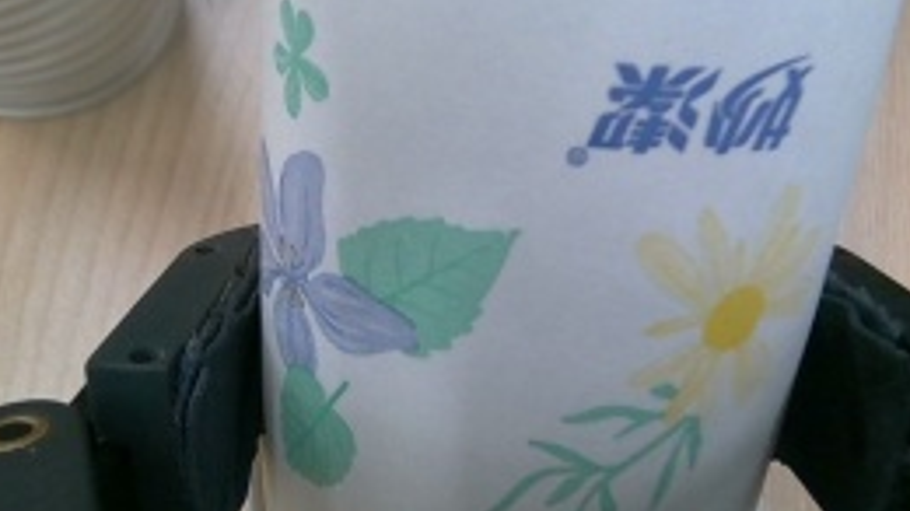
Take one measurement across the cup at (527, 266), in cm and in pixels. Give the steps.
Physical size ≈ 5.3 cm
Edge pixels: (264, 262), (824, 272)
Size in pixels = √((824 - 264)² + (272 - 262)²) = 560 px
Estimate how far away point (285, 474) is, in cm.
8.5
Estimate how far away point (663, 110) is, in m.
0.056
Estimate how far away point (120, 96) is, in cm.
19.0
